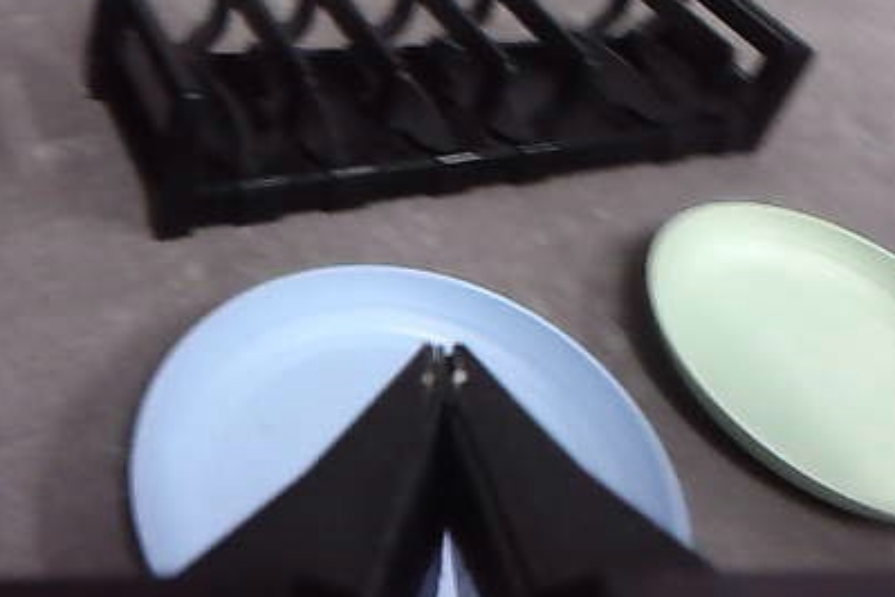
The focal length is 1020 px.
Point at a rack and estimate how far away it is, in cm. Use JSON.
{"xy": [438, 84], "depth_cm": 58.4}
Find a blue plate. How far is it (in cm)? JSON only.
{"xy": [294, 378], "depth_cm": 40.4}
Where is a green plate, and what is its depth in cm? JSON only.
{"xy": [842, 353], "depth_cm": 52.1}
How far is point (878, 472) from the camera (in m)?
0.461
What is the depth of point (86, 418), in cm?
36.7
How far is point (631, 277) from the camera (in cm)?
52.3
